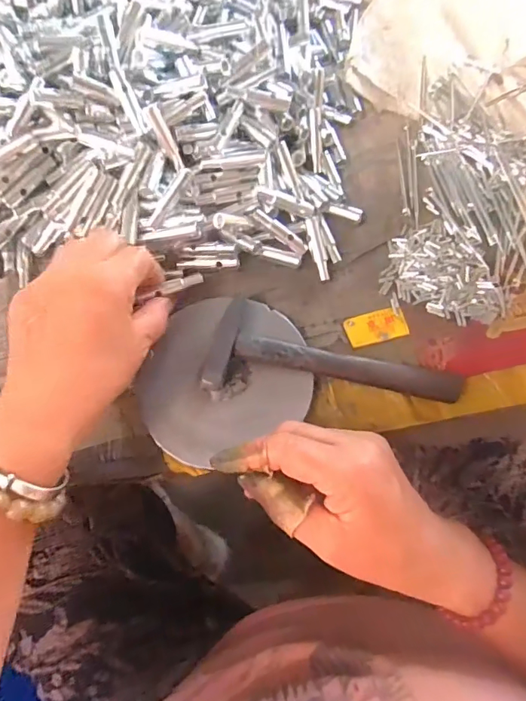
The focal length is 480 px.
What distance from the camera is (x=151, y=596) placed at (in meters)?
0.46

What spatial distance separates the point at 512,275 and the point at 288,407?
7.96 inches

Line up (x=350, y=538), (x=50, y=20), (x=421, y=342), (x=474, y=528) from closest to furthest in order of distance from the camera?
1. (x=350, y=538)
2. (x=421, y=342)
3. (x=50, y=20)
4. (x=474, y=528)

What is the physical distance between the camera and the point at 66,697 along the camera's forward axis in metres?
0.42

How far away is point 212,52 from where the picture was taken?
39.1 cm

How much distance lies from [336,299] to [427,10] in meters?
0.33

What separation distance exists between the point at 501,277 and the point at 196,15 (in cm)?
32.9

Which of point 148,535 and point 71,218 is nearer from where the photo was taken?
point 71,218

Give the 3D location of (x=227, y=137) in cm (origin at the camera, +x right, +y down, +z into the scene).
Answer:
(-2.7, -16.2, 36.6)

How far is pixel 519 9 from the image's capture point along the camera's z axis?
453mm

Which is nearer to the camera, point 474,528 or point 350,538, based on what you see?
point 350,538

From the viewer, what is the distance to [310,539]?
27.9cm

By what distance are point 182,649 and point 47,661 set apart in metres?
0.12

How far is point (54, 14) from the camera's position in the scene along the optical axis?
39.9 cm

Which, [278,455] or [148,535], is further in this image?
[148,535]

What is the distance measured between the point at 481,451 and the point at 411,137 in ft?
0.98

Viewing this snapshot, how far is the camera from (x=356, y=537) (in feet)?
0.88

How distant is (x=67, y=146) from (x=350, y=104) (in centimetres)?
24.8

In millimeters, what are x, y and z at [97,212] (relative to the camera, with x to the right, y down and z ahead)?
(-127, -106, 369)

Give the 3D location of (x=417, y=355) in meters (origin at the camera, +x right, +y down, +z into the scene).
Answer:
(0.114, 0.004, 0.354)

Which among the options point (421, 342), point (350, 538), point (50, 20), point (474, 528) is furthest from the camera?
point (474, 528)

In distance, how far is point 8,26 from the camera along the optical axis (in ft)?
1.26

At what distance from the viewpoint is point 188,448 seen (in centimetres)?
33.3
